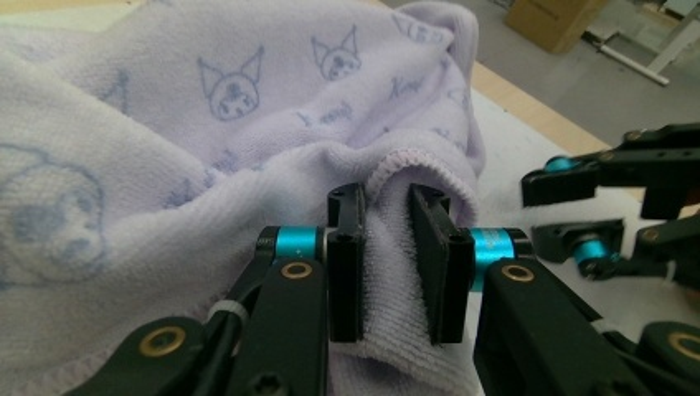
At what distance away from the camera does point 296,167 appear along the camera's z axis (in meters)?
0.11

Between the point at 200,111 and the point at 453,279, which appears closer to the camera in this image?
the point at 453,279

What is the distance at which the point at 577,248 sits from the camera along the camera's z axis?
0.570 ft

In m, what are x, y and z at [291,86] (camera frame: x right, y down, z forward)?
(-0.027, -0.051, 0.166)

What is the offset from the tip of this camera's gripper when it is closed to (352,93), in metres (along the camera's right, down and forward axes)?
(-0.009, -0.055, 0.056)

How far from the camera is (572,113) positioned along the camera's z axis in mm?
1812

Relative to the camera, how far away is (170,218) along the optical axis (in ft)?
0.29

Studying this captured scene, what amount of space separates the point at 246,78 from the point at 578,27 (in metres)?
2.76

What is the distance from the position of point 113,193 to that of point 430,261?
0.08m

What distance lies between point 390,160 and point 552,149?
24.6cm

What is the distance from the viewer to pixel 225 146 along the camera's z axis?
0.15 metres

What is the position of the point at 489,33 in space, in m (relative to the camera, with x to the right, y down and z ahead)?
(0.888, -1.026, 2.242)

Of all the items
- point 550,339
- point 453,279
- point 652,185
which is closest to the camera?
point 550,339

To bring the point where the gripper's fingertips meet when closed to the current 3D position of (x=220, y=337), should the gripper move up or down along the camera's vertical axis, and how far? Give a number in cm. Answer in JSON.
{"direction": "down", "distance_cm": 1.7}

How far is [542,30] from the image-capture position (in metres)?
2.27

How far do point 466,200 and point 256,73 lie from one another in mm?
107

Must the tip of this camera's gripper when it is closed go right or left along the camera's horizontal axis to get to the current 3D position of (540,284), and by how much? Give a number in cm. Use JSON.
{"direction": "right", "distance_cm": 2.6}

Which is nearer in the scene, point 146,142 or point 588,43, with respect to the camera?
point 146,142

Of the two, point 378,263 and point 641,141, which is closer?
point 378,263

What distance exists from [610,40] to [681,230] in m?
3.47

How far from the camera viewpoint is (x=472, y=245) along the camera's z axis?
0.08 meters

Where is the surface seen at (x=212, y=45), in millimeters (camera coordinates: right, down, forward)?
(-55, -61, 144)

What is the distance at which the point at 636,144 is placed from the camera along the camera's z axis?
0.672 ft

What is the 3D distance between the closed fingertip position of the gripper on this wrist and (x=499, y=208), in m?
0.15

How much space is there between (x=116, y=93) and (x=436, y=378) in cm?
13.3

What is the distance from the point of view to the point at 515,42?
227.7 cm

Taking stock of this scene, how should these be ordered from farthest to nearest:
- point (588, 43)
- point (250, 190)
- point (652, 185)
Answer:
point (588, 43) > point (652, 185) > point (250, 190)
